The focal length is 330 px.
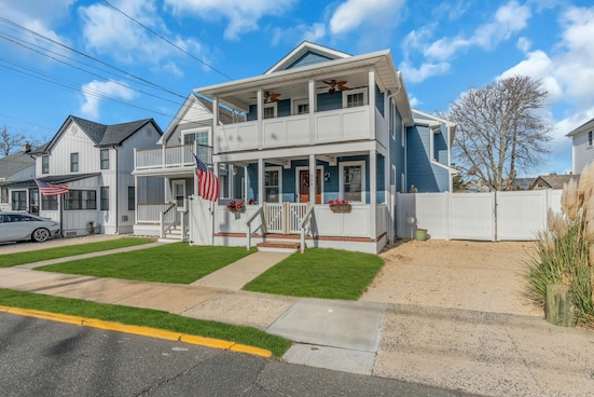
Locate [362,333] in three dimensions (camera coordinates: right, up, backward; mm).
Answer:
(941, -1937, -4687)

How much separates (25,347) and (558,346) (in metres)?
6.76

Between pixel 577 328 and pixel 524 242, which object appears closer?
pixel 577 328

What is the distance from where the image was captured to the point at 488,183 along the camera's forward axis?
107ft

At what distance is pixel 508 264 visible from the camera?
29.6 feet

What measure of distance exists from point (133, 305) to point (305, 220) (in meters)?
5.98

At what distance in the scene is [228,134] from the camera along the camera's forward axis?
13.2m

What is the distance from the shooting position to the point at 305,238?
449 inches

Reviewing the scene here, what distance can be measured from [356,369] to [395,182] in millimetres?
11872

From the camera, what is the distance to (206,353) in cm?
404

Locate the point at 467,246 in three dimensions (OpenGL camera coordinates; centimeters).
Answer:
(632, -178, -1225)

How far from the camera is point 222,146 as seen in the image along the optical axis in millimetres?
13223

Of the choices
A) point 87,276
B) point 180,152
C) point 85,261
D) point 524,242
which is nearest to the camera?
point 87,276

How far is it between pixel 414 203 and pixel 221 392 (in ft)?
42.1

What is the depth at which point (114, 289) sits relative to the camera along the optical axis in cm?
706

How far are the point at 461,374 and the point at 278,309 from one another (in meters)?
3.07

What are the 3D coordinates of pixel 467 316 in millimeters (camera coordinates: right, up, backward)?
(2748, -1906, -5297)

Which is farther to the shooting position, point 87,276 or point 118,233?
point 118,233

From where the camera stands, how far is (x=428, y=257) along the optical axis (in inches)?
404

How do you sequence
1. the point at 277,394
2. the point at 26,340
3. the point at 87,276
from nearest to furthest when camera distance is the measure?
the point at 277,394 < the point at 26,340 < the point at 87,276

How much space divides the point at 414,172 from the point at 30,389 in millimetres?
18289

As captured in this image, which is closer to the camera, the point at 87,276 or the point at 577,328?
the point at 577,328

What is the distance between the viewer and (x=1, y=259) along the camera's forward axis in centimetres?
1097
